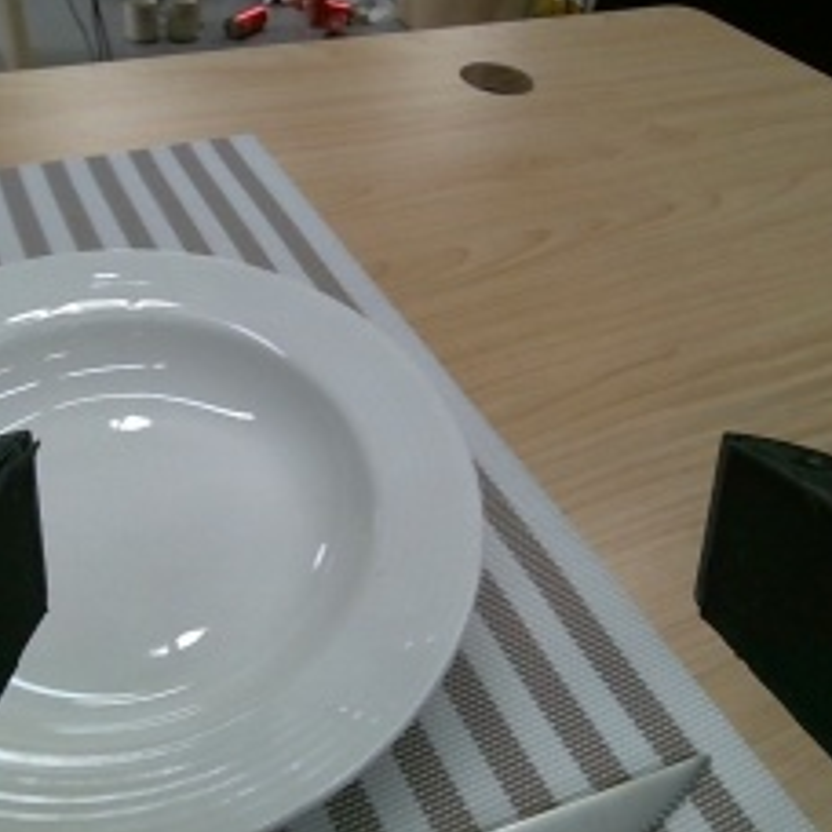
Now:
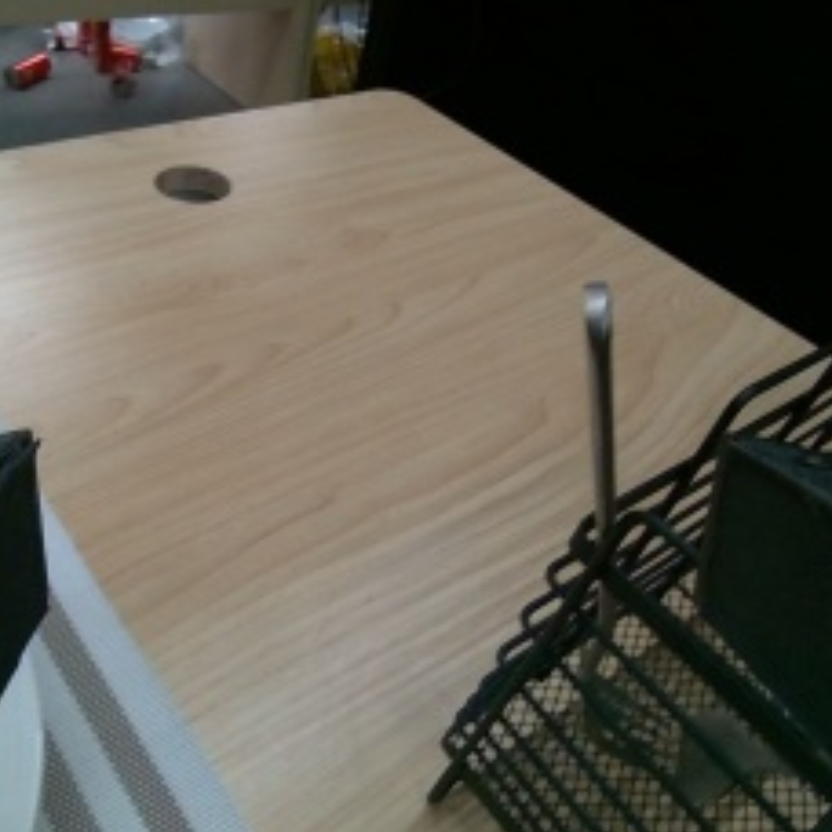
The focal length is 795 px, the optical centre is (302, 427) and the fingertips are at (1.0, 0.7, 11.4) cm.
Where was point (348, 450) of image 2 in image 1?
[685, 313]
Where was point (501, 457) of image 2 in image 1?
out of view
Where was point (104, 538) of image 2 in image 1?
[463, 357]
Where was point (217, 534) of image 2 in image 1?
[567, 367]
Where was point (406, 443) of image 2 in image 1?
[743, 314]
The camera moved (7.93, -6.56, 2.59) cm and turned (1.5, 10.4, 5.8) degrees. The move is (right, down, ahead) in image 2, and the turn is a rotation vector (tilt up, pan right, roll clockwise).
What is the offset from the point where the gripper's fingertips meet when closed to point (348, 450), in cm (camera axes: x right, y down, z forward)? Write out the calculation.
Same point in image 1: (685, 313)
Lens distortion: small
Without the rotation = (685, 313) rotated by (-1.5, -10.4, -5.8) degrees = (508, 312)
Parallax in x = 508 - 348 = 160 px
Pixels from centre = 508 - 302 = 206 px
Depth = (focal length · move right - pixels from centre · move ahead) / parallax = (795 · 7.93 - 206 · 2.59) / 160 = (6304.35 - 533.54) / 160 = 5770.81 / 160 = 36.1 cm
Right of the camera = (x - centre x) · depth / focal length = (348 - 302) · 36.1 / 795 = 2.1 cm
Down from the camera = (y - centre y) · depth / focal length = (450 - 427) · 36.1 / 795 = 1.0 cm
From the fingertips = (right, down, depth) - fingertips = (2.1, 1.0, 36.1) - (1.0, 0.7, 11.4) = (1.1, 0.3, 24.7) cm
Between the fingers? no
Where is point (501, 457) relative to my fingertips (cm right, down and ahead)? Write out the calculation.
Same point in image 1: out of view, so can't triangulate
Depth by eye ≈ 36.6 cm
Right of the camera = (x - centre x) · depth / focal length = (501 - 302) · 36.6 / 795 = 9.2 cm
Down from the camera = (y - centre y) · depth / focal length = (457 - 427) · 36.6 / 795 = 1.4 cm
From the fingertips = (right, down, depth) - fingertips = (9.2, 1.4, 36.6) - (1.0, 0.7, 11.4) = (8.2, 0.7, 25.2) cm
Between the fingers? no
